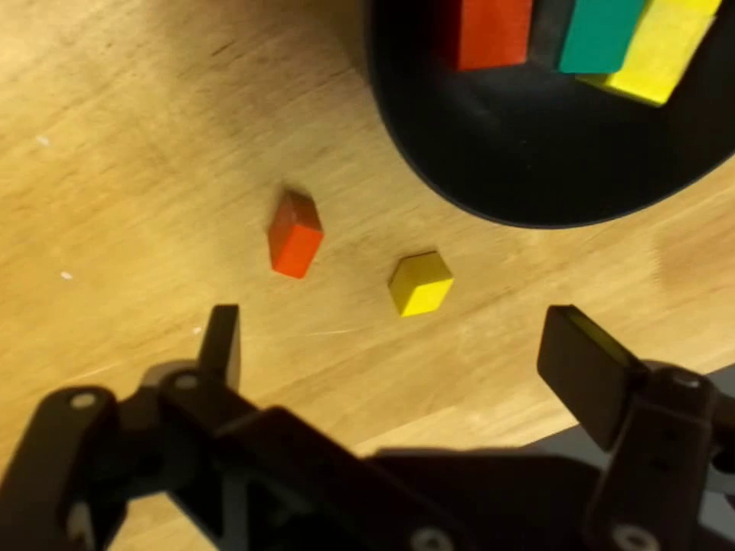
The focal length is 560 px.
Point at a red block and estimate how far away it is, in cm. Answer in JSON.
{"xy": [494, 35], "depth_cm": 21.0}
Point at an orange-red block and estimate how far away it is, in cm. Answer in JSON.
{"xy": [295, 236], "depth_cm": 25.8}
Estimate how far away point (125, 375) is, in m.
0.337
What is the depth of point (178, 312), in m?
0.316
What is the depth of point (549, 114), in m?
0.264
